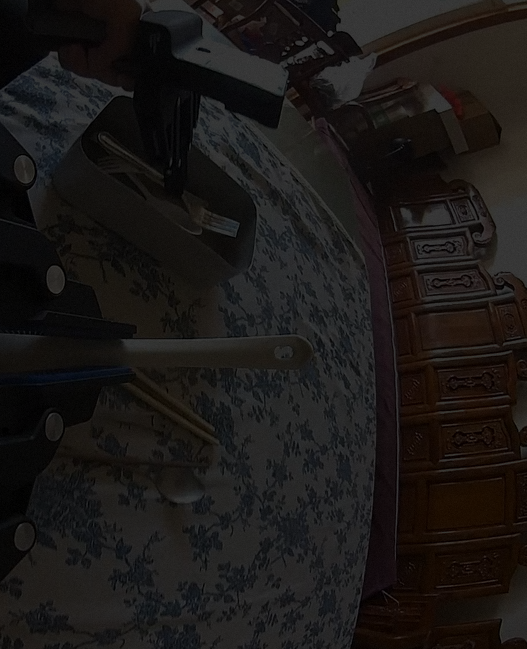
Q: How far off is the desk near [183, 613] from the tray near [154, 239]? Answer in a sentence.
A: The direct distance between the tray near [154, 239] and the desk near [183, 613] works out to 348 millimetres.
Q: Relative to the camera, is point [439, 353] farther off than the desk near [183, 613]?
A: Yes
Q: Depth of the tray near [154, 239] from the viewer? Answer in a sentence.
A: Relative to the camera, the tray near [154, 239] sits at a depth of 304 millimetres.
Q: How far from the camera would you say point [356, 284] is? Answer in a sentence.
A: Point [356, 284] lies at roughly 809 millimetres from the camera.
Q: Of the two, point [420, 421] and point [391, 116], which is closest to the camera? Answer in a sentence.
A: Of point [420, 421] and point [391, 116], the camera is closer to point [420, 421].
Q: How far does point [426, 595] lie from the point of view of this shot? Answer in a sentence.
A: The distance from the camera to point [426, 595] is 835 millimetres.
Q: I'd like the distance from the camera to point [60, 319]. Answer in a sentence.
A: Relative to the camera, point [60, 319] sits at a depth of 77 millimetres.
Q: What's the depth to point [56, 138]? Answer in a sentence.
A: The distance between the lens and point [56, 138] is 261 millimetres.
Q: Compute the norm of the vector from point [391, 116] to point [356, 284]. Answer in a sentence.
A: As the crow flies, point [391, 116] to point [356, 284] is 1572 millimetres.
